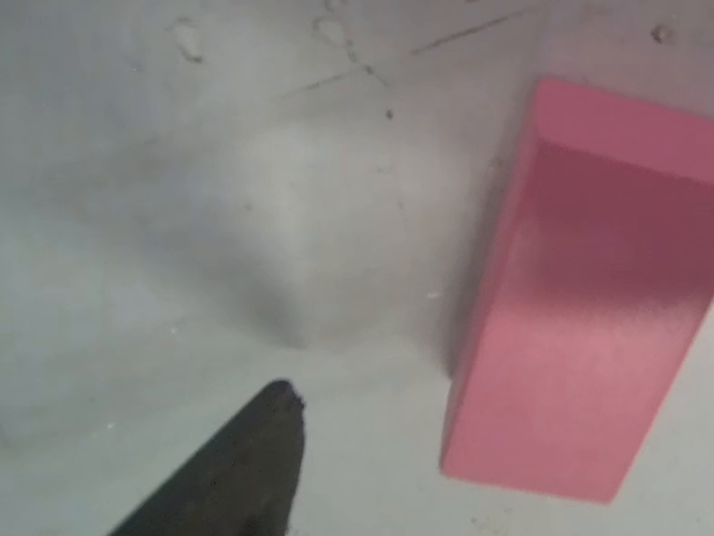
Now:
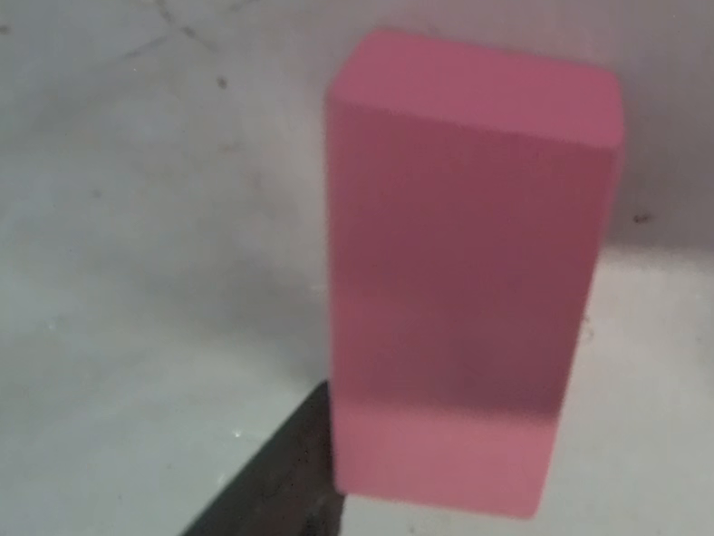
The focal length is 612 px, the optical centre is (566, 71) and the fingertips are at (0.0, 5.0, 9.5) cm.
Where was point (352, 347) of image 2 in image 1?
[495, 349]
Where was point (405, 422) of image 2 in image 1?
[525, 415]
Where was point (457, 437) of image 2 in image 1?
[569, 427]
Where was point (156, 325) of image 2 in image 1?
[271, 328]
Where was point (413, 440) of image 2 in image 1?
[527, 431]
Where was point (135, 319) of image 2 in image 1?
[252, 323]
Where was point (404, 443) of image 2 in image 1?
[519, 433]
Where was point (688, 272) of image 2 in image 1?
out of view
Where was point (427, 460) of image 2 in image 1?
[537, 448]
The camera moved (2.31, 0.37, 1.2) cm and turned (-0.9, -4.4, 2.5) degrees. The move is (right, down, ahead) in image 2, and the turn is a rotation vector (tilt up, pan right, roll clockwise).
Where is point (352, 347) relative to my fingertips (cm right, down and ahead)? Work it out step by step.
Match in image 1: (495, 349)
Lens distortion: small
Without the rotation = (495, 349) rotated by (0.9, 4.4, -2.5) degrees = (554, 338)
Disparity in x = 554 − 352 = 202 px
Pixels from centre = 554 − 566 = -12 px
Depth = (focal length × move right − pixels from centre × move ahead) / disparity = (612 × 2.31 − (-12) × 1.2) / 202 = (1413.72 − (-14.4)) / 202 = 1428.12 / 202 = 7.1 cm
Right of the camera ≈ -2.5 cm
Down from the camera ≈ 3.0 cm
From the fingertips = (right, down, depth) − fingertips = (-2.5, 3.0, 7.1) − (0.0, 5.0, 9.5) = (-2.5, -2.0, -2.4) cm
Between the fingers? no
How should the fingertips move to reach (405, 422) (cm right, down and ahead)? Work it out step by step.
Match in image 1: (525, 415)
Lens distortion: small
Without the rotation = (525, 415) rotated by (0.9, 4.4, -2.5) degrees = (587, 402)
Disparity in x = 587 − 405 = 182 px
Pixels from centre = 587 − 566 = 21 px
Depth = (focal length × move right − pixels from centre × move ahead) / disparity = (612 × 2.31 − 21 × 1.2) / 182 = (1413.72 − 25.2) / 182 = 1388.52 / 182 = 7.6 cm
Right of the camera ≈ -2.0 cm
Down from the camera ≈ 4.1 cm
From the fingertips = (right, down, depth) − fingertips = (-2.0, 4.1, 7.6) − (0.0, 5.0, 9.5) = (-2.0, -0.9, -1.9) cm
Between the fingers? maybe
